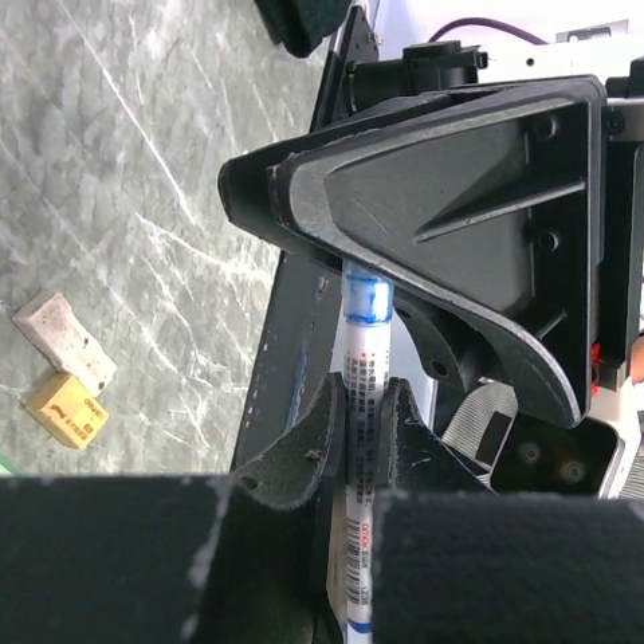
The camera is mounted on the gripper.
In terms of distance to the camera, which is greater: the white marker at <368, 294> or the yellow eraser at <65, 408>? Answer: yellow eraser
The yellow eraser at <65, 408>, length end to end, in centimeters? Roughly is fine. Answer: 4
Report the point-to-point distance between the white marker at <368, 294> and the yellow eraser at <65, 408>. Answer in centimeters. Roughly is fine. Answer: 20
